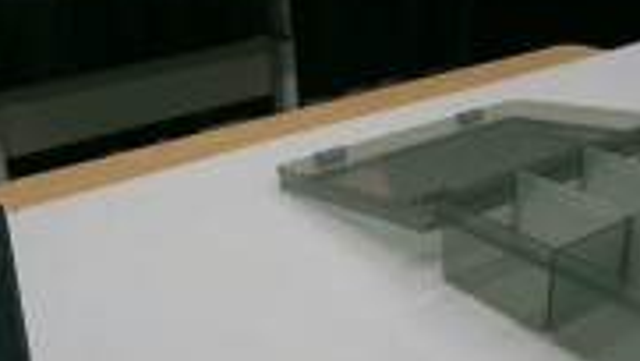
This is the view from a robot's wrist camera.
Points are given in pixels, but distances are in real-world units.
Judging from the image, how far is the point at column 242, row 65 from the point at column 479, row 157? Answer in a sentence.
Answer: It comes to 162.9 cm.
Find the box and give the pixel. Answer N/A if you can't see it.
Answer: column 638, row 253
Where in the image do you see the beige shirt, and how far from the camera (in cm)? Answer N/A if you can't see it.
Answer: N/A
